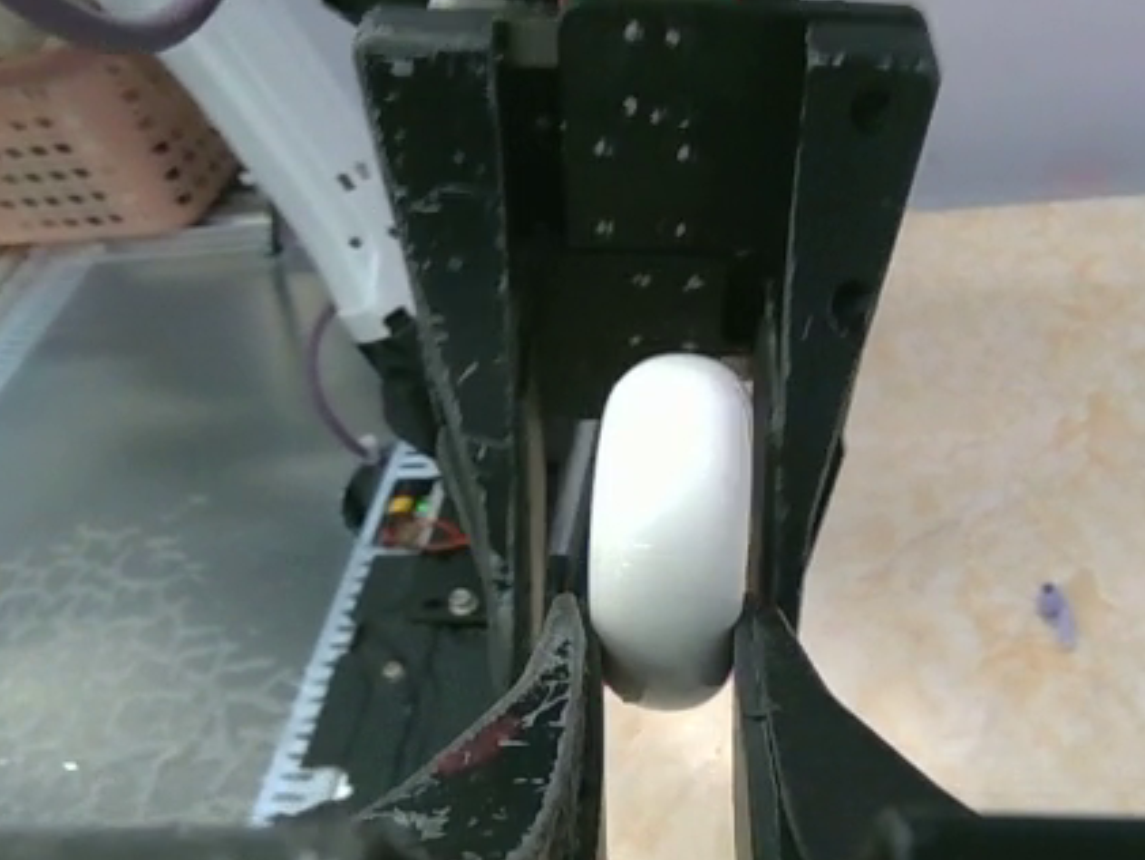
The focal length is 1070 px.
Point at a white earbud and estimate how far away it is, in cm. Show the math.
Pixel: (670, 523)
Edge pixels: (660, 709), (679, 355)
Span in the image = √((679 - 660)² + (709 - 355)²) = 355 px
Actual span ≈ 4.6 cm
Distance = focal length × actual span / span in the image = 1070 × 4.6 / 355 = 13.9 cm
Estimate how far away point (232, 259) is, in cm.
84.5
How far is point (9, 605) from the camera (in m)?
0.633
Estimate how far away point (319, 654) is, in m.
0.571
